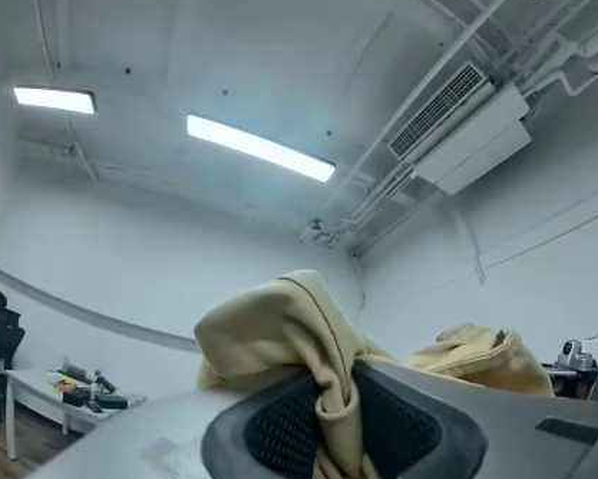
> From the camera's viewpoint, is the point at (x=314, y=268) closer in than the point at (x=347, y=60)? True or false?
false
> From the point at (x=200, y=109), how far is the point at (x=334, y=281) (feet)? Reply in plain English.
About 8.6 feet apart.
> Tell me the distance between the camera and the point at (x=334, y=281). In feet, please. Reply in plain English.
The camera is 9.9 feet from the point at (x=334, y=281).
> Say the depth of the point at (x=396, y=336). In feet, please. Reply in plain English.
About 7.0 feet.
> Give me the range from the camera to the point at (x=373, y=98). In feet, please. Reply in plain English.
That's 5.5 feet.
